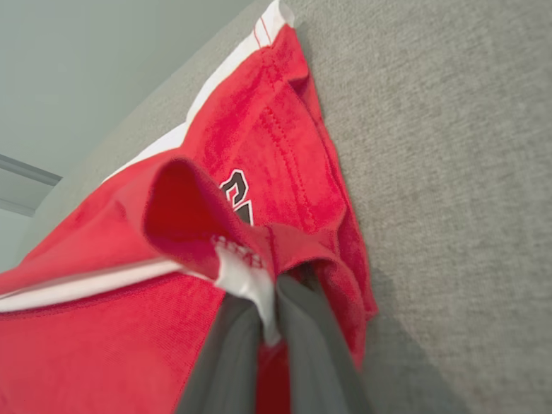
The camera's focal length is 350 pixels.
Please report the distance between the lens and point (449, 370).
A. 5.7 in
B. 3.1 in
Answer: B
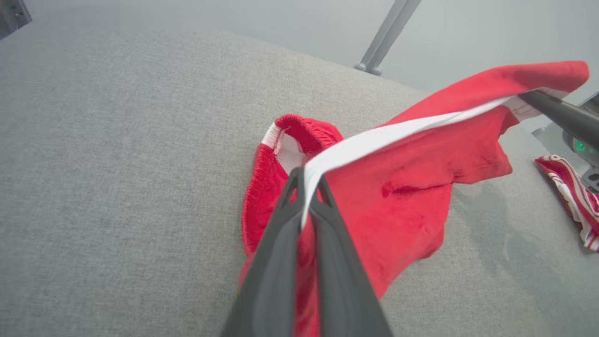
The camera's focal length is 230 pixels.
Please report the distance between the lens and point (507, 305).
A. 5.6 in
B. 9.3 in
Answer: B
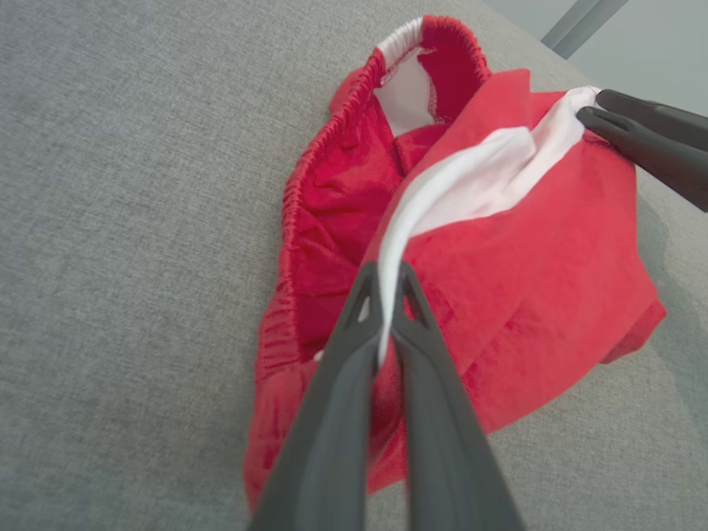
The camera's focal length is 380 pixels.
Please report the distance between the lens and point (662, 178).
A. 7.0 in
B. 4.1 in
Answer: A
